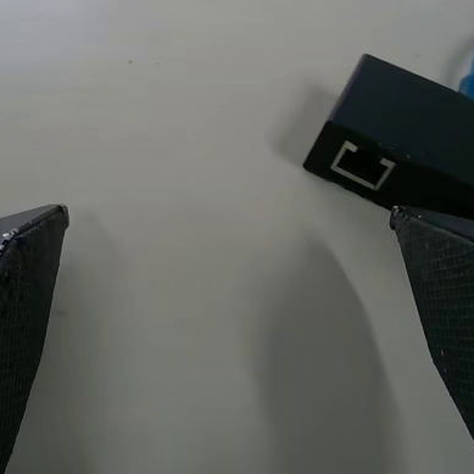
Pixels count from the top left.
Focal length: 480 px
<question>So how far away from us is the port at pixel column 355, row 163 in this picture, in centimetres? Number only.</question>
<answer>13.2</answer>
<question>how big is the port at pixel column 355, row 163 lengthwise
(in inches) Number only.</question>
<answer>0.6</answer>
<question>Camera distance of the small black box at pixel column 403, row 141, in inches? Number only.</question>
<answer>5.0</answer>
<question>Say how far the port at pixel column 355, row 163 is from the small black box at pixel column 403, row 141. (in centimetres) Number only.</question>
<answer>1.4</answer>
